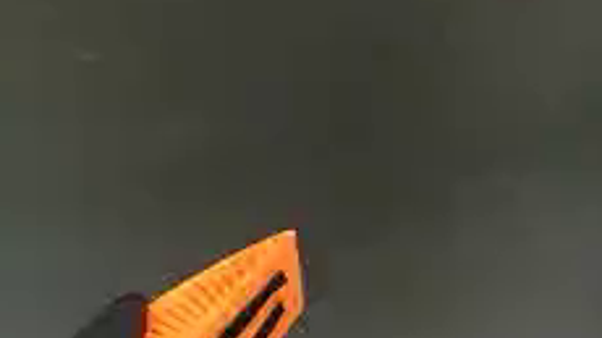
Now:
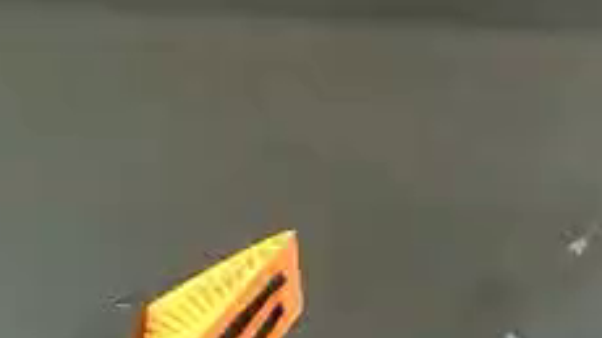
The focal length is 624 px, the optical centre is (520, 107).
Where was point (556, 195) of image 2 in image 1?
out of view
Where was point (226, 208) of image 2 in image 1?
out of view
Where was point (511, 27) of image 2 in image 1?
out of view
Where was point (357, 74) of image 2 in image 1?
out of view
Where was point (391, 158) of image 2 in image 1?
out of view
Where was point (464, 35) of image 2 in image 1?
out of view
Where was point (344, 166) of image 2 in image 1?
out of view
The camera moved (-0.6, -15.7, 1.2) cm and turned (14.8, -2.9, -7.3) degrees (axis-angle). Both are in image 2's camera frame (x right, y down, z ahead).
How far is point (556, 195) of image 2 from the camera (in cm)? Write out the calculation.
Same point in image 1: out of view, so can't triangulate
Depth by eye ≈ 24.1 cm
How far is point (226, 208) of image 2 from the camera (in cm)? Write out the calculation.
Same point in image 1: out of view, so can't triangulate
Depth by eye ≈ 22.6 cm
